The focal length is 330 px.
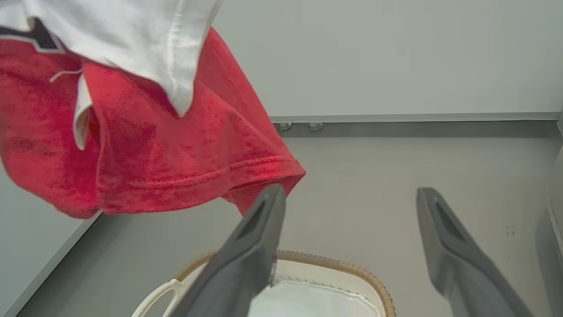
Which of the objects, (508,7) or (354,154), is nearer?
(508,7)

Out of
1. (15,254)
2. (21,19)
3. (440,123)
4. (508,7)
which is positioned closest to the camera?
(21,19)

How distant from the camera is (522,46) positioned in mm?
530

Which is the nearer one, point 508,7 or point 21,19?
point 21,19

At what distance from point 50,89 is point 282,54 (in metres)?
0.579

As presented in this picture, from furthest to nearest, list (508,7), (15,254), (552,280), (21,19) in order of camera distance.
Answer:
(15,254) > (508,7) > (552,280) > (21,19)

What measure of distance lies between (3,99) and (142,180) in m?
0.071

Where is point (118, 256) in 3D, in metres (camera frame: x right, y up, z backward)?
(-0.337, -0.206, -0.748)

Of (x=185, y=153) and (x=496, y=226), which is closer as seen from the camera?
(x=185, y=153)

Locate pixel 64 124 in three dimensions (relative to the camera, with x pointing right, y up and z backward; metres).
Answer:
(-0.107, 0.017, -0.183)

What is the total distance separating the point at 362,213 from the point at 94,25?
555 millimetres

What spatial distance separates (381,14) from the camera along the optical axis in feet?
1.931

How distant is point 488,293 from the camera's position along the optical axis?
64 mm

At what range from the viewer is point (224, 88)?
202mm

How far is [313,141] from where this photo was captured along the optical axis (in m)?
0.854

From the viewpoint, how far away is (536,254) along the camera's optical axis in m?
0.465

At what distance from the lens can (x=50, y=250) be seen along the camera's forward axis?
2.182 ft

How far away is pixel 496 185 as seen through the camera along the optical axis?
0.586 m

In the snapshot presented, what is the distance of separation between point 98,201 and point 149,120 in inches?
1.96

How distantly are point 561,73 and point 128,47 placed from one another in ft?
2.283

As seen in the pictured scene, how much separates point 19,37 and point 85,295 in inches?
26.33

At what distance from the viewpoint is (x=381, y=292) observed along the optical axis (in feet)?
1.157

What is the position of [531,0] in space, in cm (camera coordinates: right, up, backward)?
(40.7, 26.2, -48.2)
